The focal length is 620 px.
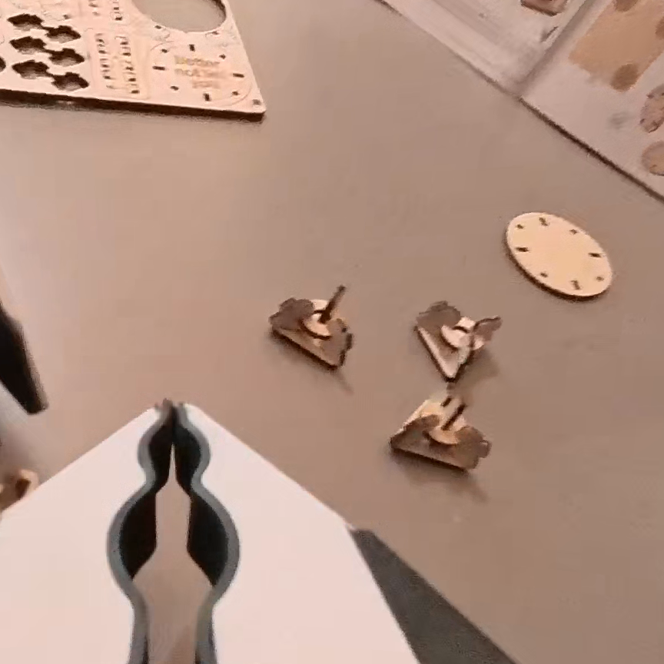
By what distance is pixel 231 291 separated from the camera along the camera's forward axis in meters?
0.253

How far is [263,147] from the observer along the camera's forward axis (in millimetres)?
320

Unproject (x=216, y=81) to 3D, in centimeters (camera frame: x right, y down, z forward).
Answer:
(-6.3, -12.1, 33.4)

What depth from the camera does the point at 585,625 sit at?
217mm

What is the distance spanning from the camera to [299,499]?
99mm

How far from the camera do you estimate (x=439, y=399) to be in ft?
0.786

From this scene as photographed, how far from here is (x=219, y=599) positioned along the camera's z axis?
76 millimetres

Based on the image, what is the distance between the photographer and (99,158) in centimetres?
27.3

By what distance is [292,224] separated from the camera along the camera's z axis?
0.293 m

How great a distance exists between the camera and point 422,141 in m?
0.371
